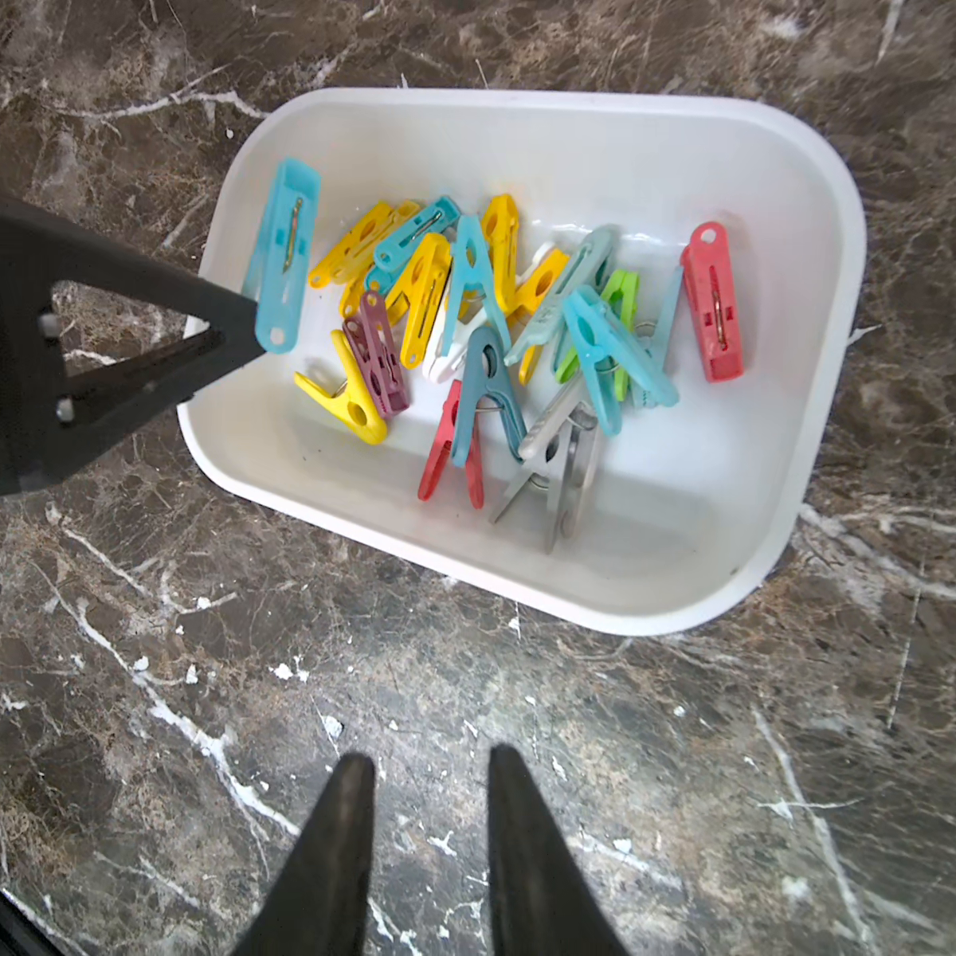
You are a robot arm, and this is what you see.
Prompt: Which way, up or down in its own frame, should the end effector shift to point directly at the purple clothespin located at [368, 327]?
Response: Up.

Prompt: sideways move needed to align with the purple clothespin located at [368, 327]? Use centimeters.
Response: 3.0 centimeters left.

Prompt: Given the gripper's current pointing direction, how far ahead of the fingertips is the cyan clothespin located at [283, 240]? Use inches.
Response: 4.6 inches.

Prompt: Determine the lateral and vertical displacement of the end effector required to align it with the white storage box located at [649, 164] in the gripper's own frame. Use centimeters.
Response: 8.1 centimeters right and 9.5 centimeters up.

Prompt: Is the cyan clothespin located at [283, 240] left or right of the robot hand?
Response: Left.

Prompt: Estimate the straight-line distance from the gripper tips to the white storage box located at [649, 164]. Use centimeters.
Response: 20.6 centimeters.

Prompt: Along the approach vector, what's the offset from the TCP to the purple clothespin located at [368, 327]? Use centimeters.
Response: 19.6 centimeters.

